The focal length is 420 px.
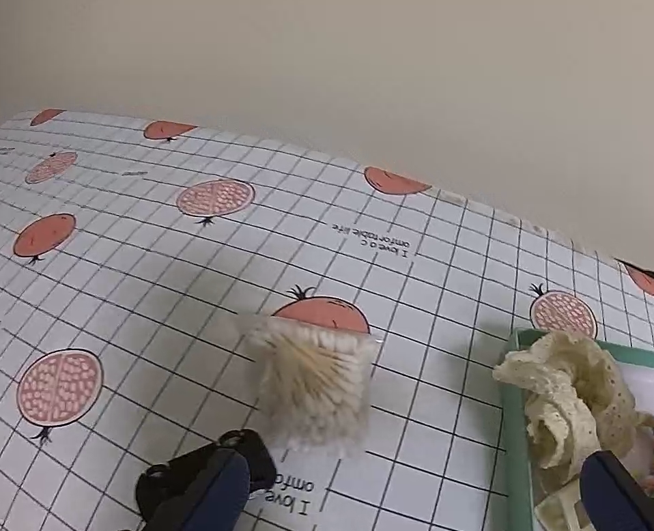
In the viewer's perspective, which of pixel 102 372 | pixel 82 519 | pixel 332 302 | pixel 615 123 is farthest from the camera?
pixel 615 123

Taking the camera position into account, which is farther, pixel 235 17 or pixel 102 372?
pixel 235 17

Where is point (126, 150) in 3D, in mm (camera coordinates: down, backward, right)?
(-144, -451, -244)

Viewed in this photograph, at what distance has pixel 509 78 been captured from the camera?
370 millimetres

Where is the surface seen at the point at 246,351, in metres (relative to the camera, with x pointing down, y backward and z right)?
(0.053, -0.262, -0.052)

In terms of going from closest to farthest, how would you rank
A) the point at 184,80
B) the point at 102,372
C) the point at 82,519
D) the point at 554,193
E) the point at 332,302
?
the point at 82,519, the point at 102,372, the point at 332,302, the point at 554,193, the point at 184,80

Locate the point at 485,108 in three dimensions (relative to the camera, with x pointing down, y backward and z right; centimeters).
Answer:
(-17.2, -39.8, 15.7)

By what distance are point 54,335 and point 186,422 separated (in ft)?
0.44

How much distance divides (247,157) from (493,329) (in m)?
0.31

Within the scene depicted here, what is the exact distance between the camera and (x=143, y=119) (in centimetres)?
51.0

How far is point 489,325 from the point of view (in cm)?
28.9

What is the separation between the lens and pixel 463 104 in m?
0.41

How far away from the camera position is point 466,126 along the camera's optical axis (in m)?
0.42

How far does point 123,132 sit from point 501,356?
0.51 metres

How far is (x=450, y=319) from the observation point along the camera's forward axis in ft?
0.96

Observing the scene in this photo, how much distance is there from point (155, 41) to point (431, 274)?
49.9 centimetres

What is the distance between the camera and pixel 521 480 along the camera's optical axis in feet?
0.60

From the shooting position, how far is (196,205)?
372 millimetres

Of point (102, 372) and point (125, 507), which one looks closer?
point (125, 507)

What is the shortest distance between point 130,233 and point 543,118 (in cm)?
41.1

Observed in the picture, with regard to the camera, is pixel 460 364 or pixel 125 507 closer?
pixel 125 507

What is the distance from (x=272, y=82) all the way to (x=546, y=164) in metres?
0.33

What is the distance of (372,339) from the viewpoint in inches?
10.78
